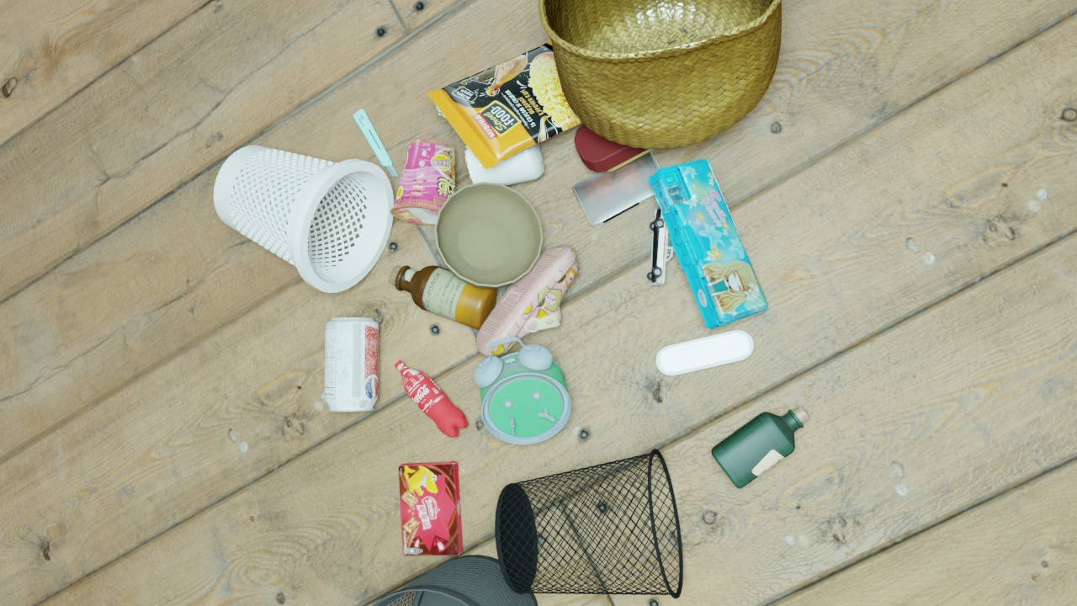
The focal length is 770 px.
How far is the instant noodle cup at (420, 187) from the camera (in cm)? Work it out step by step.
Endpoints: (439, 140), (417, 224)
True span ~ 12.8 cm
Span in the image = sqrt((439 - 417)**2 + (224 - 140)**2) = 87 px
Distance from the camera = focal length * true span / span in the image = 770 * 12.8 / 87 = 113.3 cm
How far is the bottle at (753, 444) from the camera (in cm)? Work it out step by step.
Endpoints: (723, 470), (805, 412)
True span ~ 13.3 cm
Span in the image = sqrt((805 - 723)**2 + (470 - 412)**2) = 100 px
Distance from the camera = focal length * true span / span in the image = 770 * 13.3 / 100 = 102.4 cm
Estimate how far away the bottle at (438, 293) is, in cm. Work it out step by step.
Endpoints: (395, 273), (491, 311)
True span ~ 15.1 cm
Span in the image = sqrt((491 - 395)**2 + (311 - 273)**2) = 103 px
Distance from the camera = focal length * true span / span in the image = 770 * 15.1 / 103 = 112.9 cm
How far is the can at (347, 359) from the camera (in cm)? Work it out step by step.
Endpoints: (351, 317), (350, 412)
True span ~ 14.0 cm
Span in the image = sqrt((351 - 350)**2 + (412 - 317)**2) = 95 px
Distance from the camera = focal length * true span / span in the image = 770 * 14.0 / 95 = 113.5 cm
